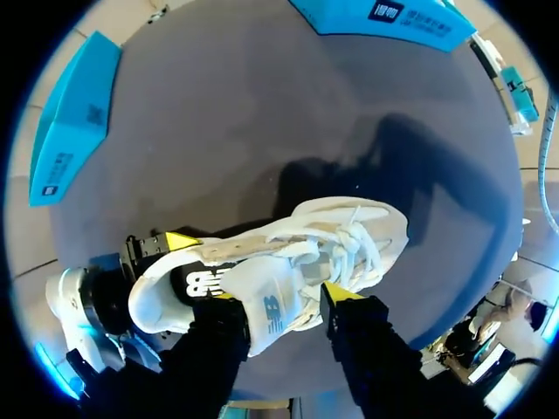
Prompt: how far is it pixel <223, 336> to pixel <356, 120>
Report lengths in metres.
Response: The vector from pixel <223, 336> to pixel <356, 120> has a length of 0.246 metres.

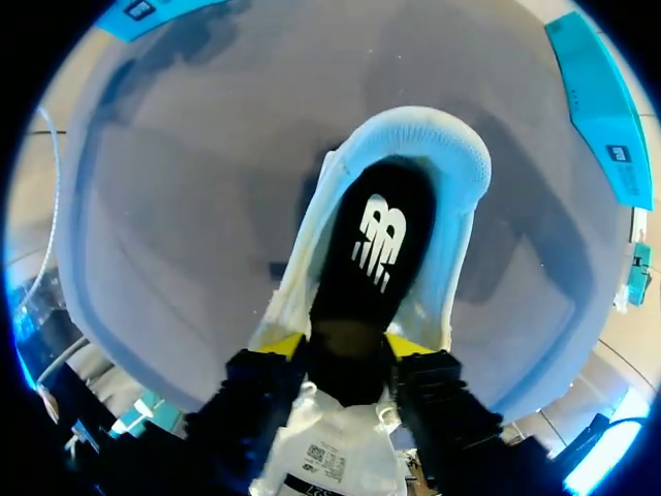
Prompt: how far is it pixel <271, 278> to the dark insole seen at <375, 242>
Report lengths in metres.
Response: The vector from pixel <271, 278> to the dark insole seen at <375, 242> has a length of 0.098 metres.

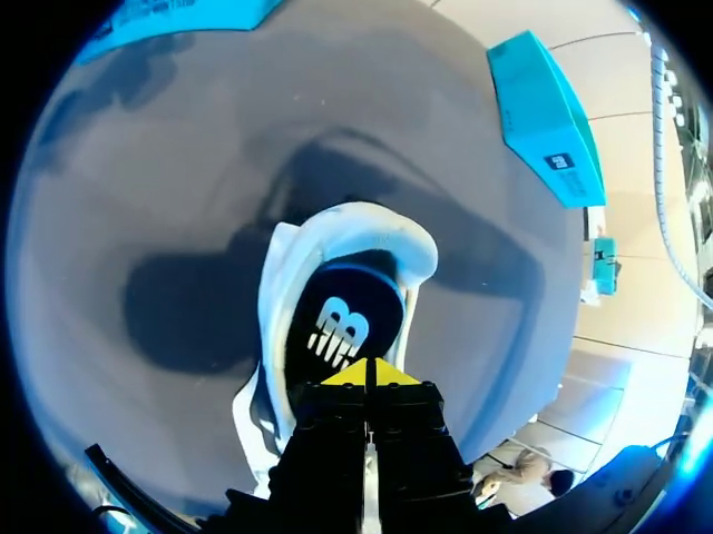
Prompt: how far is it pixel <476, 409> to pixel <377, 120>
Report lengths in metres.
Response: The vector from pixel <476, 409> to pixel <377, 120> has a length of 0.443 metres.

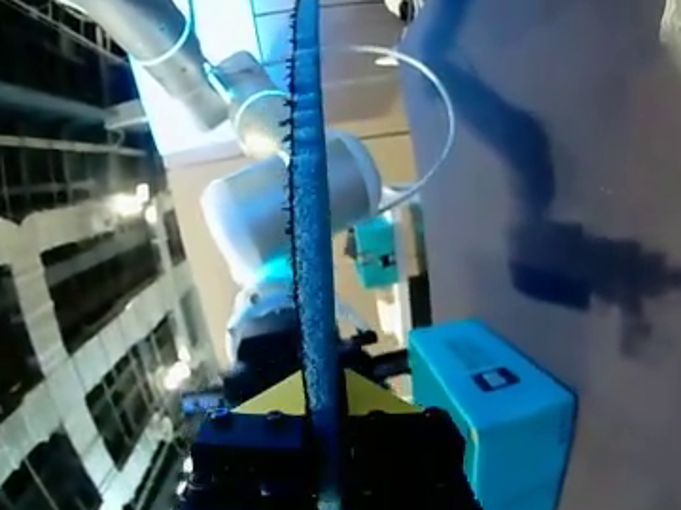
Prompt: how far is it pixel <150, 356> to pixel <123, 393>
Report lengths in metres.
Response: The vector from pixel <150, 356> to pixel <123, 393> has a length of 0.946 metres.

